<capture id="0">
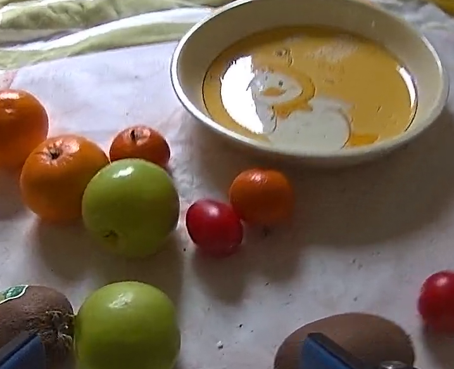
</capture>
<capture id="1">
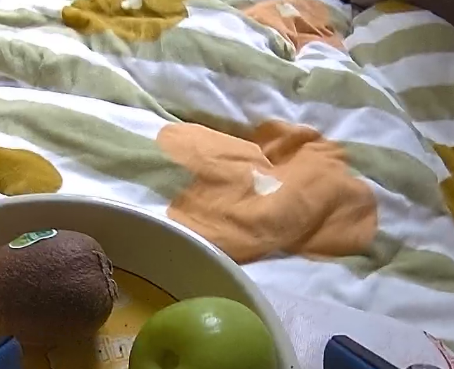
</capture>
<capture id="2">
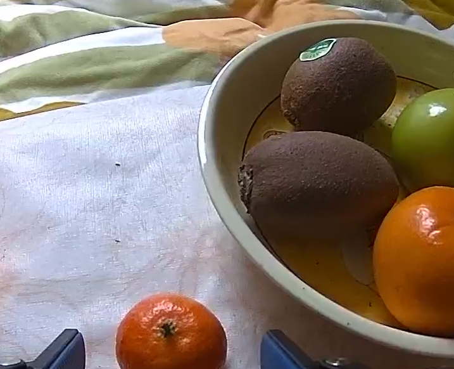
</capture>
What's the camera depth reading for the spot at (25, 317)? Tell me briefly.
Around 18.2 centimetres.

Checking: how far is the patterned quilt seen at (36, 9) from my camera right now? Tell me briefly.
Approximately 66.1 centimetres.

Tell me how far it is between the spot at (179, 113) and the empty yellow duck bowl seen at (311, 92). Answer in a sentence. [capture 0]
The distance is about 10.0 centimetres.

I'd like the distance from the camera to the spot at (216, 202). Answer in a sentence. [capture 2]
The camera is 17.9 centimetres from the spot at (216, 202).

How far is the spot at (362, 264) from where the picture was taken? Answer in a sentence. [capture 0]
It's about 25.8 centimetres away.

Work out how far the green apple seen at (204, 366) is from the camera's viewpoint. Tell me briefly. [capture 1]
Roughly 14.6 centimetres from the viewpoint.

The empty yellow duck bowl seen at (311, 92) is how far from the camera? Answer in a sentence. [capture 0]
The camera is 34.6 centimetres from the empty yellow duck bowl seen at (311, 92).

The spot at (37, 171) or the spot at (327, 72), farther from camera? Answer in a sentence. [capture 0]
It's the spot at (327, 72).

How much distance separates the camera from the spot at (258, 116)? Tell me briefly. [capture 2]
Looks like 24.6 centimetres.

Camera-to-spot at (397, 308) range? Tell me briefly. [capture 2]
Estimated at 15.7 centimetres.

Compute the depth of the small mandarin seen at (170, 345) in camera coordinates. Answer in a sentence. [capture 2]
Its depth is about 14.7 centimetres.

